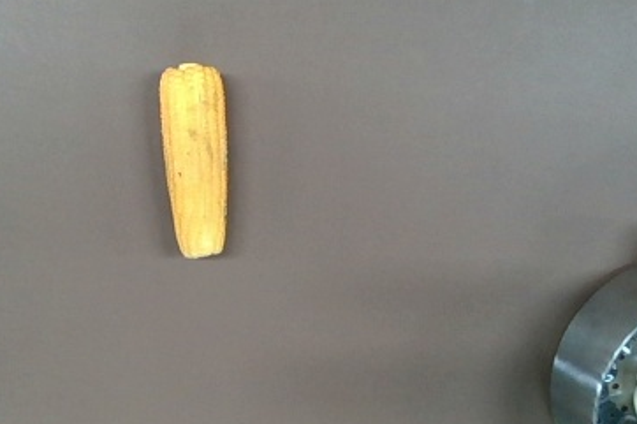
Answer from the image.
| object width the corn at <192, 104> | 49 millimetres |
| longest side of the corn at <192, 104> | 150 millimetres |
